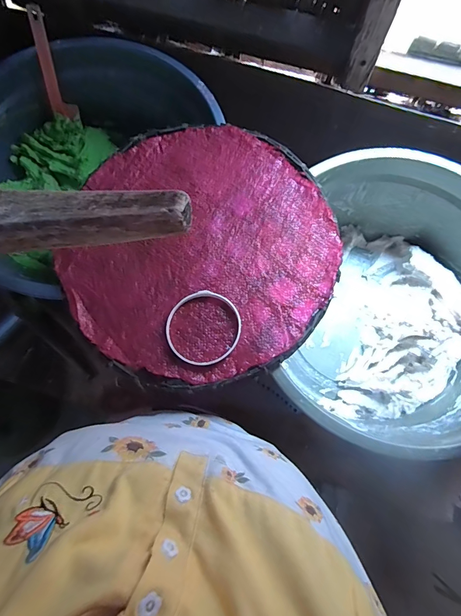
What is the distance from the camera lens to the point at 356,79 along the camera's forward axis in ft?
1.879

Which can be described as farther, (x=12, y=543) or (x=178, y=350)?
(x=178, y=350)

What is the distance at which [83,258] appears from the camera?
441mm

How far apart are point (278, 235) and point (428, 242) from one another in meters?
0.318

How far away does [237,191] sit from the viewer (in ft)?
1.552

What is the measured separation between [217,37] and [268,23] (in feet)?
0.296

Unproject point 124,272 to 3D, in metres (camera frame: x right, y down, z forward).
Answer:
(-0.134, -0.045, 0.443)

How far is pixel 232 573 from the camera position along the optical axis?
0.212 metres

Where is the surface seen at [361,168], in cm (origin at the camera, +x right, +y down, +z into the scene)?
(19.5, -20.6, 51.5)

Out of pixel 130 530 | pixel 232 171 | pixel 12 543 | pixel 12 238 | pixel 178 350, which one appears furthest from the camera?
pixel 232 171

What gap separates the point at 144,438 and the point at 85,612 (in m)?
0.138

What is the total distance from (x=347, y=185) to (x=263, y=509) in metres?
0.470

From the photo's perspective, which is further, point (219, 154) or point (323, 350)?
point (323, 350)

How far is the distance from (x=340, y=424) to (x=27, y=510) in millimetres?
315

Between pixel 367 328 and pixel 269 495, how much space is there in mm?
407

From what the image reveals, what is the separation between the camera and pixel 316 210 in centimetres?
46.1

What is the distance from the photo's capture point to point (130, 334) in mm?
419

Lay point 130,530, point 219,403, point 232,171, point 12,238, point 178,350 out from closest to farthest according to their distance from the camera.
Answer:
point 12,238 → point 130,530 → point 178,350 → point 232,171 → point 219,403

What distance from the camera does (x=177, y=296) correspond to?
0.435 m

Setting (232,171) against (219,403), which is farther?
(219,403)

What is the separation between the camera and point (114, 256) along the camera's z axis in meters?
0.443

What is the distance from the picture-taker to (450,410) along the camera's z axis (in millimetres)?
496

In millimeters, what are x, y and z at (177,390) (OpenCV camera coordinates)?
(-61, 95, 403)
